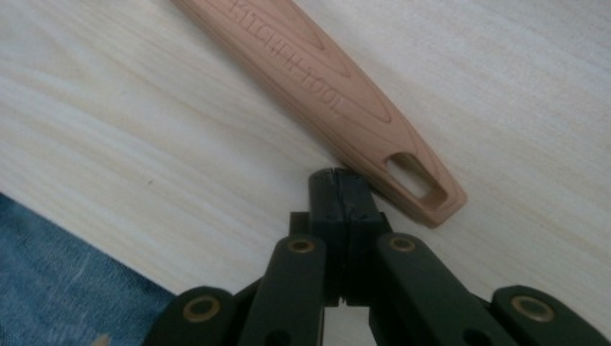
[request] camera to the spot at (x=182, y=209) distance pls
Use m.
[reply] 0.137 meters.
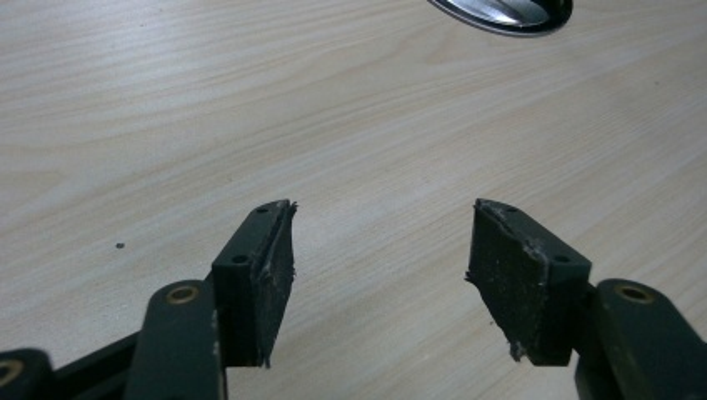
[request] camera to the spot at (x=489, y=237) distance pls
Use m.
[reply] 0.093 meters.
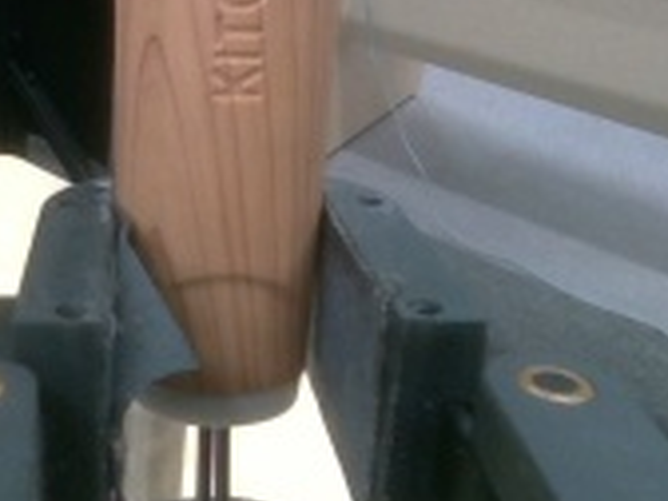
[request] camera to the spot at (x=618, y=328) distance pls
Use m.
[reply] 1.772 meters.
